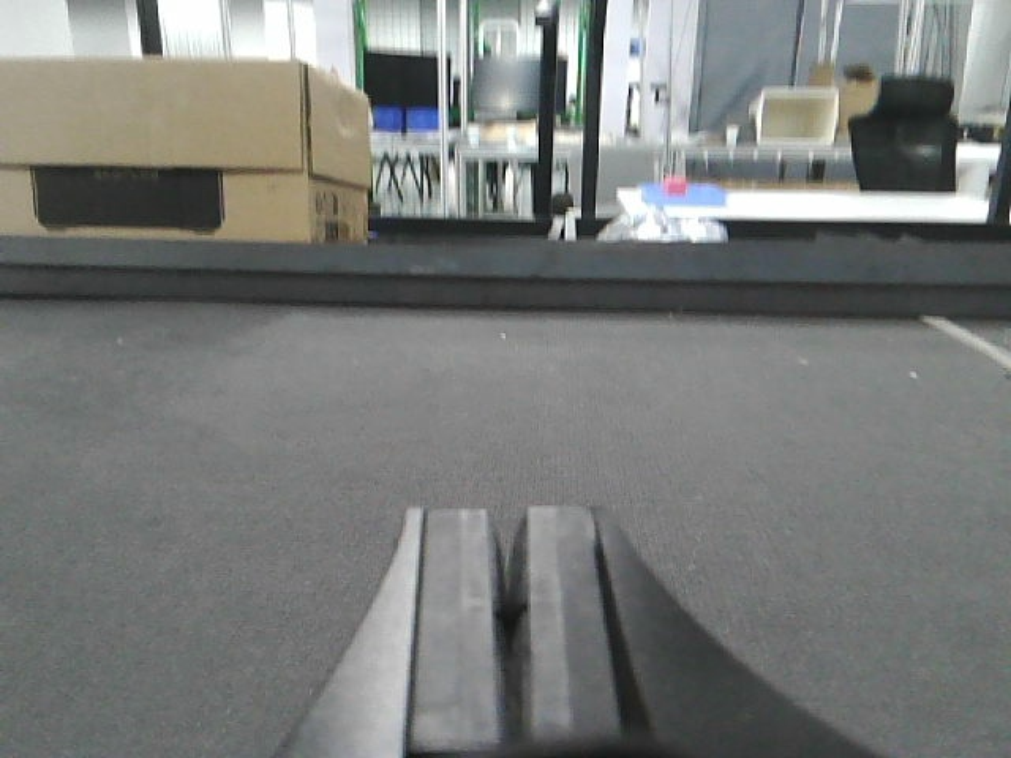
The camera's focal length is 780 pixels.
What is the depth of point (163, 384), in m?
0.696
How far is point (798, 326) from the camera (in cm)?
86.6
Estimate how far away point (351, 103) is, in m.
1.065
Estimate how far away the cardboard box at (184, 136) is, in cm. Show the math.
Physical span ~ 20.6 cm
Edge pixels: (182, 237), (187, 60)
Span in pixels = sqrt((187 - 182)**2 + (237 - 60)**2) = 177 px
Distance = focal length * physical span / span in pixels = 780 * 20.6 / 177 = 90.8 cm
